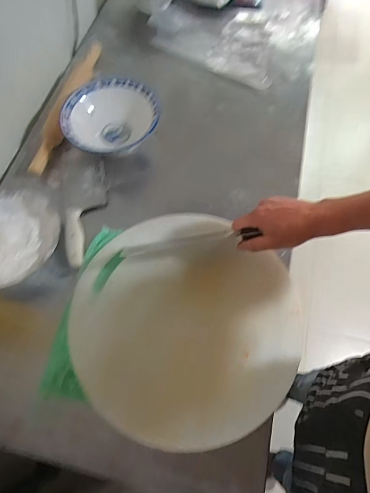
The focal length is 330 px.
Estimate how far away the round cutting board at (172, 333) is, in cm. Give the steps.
Edge pixels: (185, 213), (185, 453)
Actual size ≈ 39.3 cm
Size in the image = 453 - 213 = 240 px
Distance = focal length × actual size / size in the image = 330 × 39.3 / 240 = 54.0 cm
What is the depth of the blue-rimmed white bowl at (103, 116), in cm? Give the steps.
Edge pixels: (59, 116), (159, 116)
Actual size ≈ 20.9 cm
Size in the image = 159 - 59 = 100 px
Distance = focal length × actual size / size in the image = 330 × 20.9 / 100 = 69.0 cm
